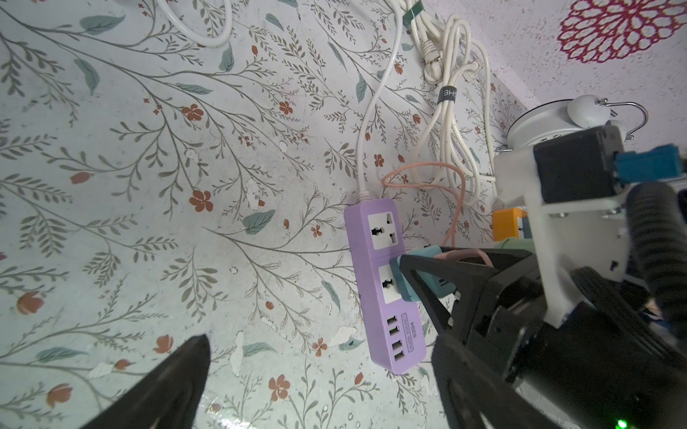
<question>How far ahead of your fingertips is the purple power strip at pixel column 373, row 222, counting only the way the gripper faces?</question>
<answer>It's 14.2 centimeters.</answer>
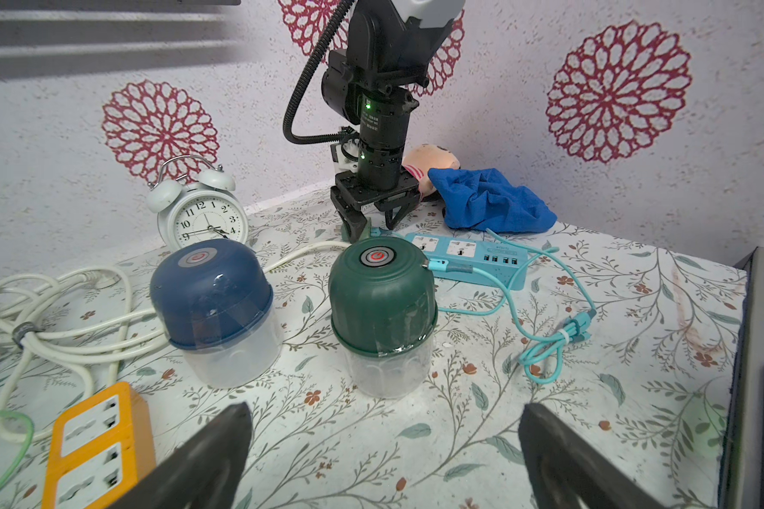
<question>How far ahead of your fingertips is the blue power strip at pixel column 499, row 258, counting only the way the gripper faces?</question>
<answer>It's 24.8 centimeters.</answer>
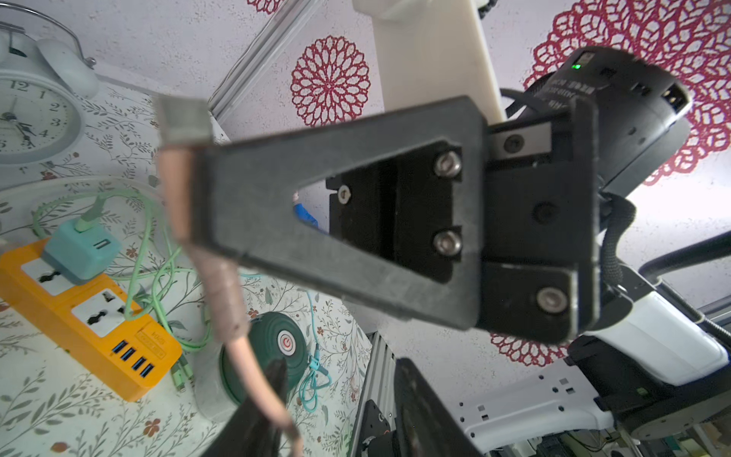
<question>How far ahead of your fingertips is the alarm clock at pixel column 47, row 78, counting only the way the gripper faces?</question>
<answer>It's 18.6 centimeters.</answer>
